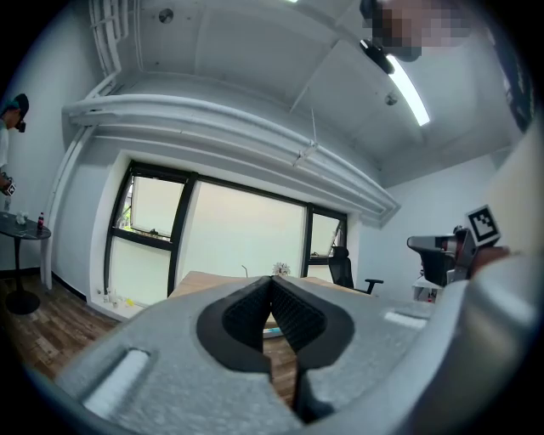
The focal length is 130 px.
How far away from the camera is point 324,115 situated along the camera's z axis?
182.0 cm

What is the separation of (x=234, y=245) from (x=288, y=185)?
99.3cm

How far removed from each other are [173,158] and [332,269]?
2.182 m

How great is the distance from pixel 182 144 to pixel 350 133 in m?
2.832

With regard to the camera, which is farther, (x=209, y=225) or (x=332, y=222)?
(x=332, y=222)

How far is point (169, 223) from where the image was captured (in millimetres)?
1300

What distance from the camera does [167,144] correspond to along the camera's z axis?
105.8cm

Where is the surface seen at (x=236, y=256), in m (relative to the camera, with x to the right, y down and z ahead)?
(-0.438, 0.502, 1.510)

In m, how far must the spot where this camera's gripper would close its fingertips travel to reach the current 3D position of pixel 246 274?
1.530

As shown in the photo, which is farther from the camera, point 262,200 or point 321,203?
point 321,203

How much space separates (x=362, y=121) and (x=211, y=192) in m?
2.820

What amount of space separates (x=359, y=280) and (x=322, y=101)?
10.053ft

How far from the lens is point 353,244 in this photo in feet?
6.648

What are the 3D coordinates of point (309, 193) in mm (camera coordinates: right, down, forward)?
(500, -297, 1665)

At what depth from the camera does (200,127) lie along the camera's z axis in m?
0.926

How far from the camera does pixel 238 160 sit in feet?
4.426

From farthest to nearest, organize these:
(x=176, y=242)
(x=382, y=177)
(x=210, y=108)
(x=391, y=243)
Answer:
(x=382, y=177), (x=391, y=243), (x=176, y=242), (x=210, y=108)

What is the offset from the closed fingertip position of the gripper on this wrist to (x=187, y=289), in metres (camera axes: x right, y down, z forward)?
(-0.518, 0.392, 0.518)

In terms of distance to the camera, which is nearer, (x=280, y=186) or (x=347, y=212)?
(x=280, y=186)

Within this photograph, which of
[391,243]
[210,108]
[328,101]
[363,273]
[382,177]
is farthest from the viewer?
[382,177]

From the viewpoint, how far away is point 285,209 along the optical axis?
1.872 meters

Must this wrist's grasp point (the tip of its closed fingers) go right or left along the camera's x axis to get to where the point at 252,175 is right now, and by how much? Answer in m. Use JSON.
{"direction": "left", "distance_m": 0.225}

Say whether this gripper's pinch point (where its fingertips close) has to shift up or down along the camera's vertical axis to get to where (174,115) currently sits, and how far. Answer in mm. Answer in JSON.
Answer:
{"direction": "up", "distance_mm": 944}

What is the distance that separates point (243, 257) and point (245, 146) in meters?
1.273

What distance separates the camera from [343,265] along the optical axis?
152.7cm

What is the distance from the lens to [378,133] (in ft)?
6.161

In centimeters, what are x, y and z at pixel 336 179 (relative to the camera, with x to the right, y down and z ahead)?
(84.5, -47.5, 157.1)
